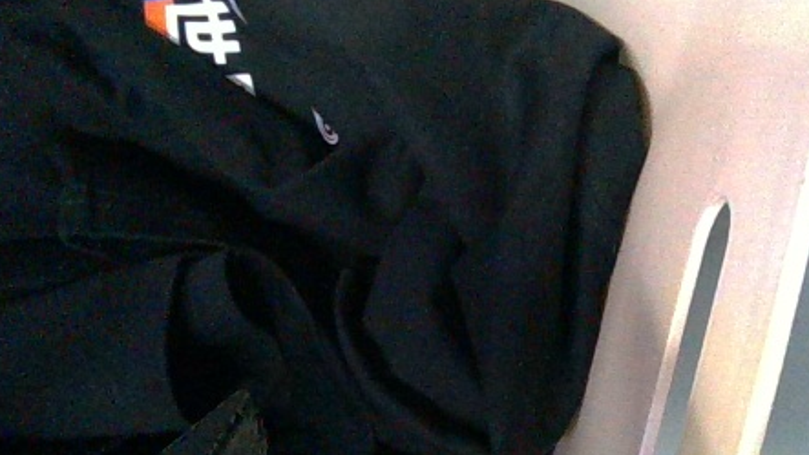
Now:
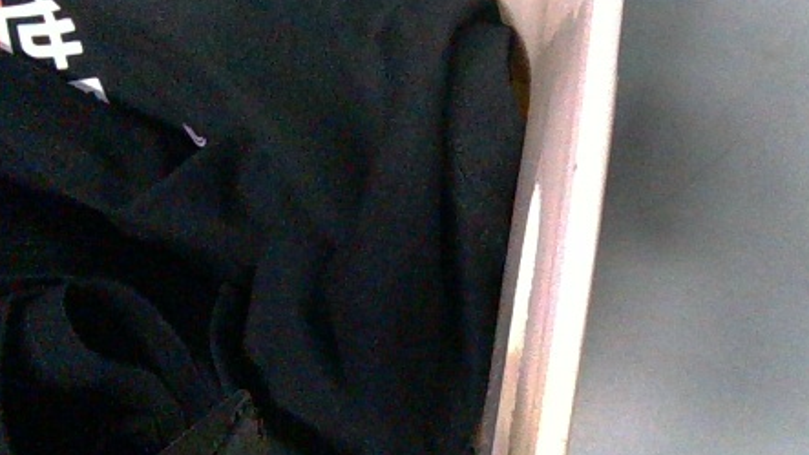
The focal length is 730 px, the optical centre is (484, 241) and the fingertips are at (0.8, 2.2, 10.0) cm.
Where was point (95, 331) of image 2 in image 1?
[238, 295]
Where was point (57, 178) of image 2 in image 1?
[211, 157]
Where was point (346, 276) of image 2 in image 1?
[478, 270]
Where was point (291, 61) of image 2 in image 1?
[441, 78]
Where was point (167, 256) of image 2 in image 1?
[295, 238]
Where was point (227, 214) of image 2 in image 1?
[358, 206]
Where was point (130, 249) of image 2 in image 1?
[264, 228]
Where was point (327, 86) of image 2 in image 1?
[473, 104]
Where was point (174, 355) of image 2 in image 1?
[297, 324]
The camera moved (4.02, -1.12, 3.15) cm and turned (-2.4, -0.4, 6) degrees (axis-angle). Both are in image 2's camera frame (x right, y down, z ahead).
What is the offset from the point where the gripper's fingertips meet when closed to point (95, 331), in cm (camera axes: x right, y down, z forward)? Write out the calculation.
In image 1: (238, 295)
Lens distortion: small
With the camera's turn undone = (238, 295) rotated by (2.4, 0.4, -6) degrees = (250, 289)
Disparity in x = 250 - 95 = 155 px
Pixels from centre = 250 - 484 = -234 px
Depth = (focal length * move right - pixels from centre * move ahead) / disparity = (730 * 4.02 - (-234) * 3.15) / 155 = (2934.6 - (-737.1)) / 155 = 3671.7 / 155 = 23.7 cm
Right of the camera = (x - centre x) * depth / focal length = (95 - 484) * 23.7 / 730 = -12.6 cm
Down from the camera = (y - centre y) * depth / focal length = (331 - 241) * 23.7 / 730 = 2.9 cm
Offset = (right, down, depth) - fingertips = (-12.6, 2.9, 23.7) - (0.8, 2.2, 10.0) = (-13.4, 0.7, 13.7) cm
Between the fingers? no
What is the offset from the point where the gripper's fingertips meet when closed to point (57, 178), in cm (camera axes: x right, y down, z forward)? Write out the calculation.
In image 1: (211, 157)
Lens distortion: small
With the camera's turn undone = (211, 157) rotated by (2.4, 0.4, -6) degrees = (207, 155)
Disparity in x = 207 - 57 = 150 px
Pixels from centre = 207 - 484 = -277 px
Depth = (focal length * move right - pixels from centre * move ahead) / disparity = (730 * 4.02 - (-277) * 3.15) / 150 = (2934.6 - (-872.55)) / 150 = 3807.15 / 150 = 25.4 cm
Right of the camera ≈ -15.1 cm
Down from the camera ≈ -2.2 cm
Offset = (right, down, depth) - fingertips = (-15.1, -2.2, 25.4) - (0.8, 2.2, 10.0) = (-15.9, -4.4, 15.4) cm
Between the fingers? no
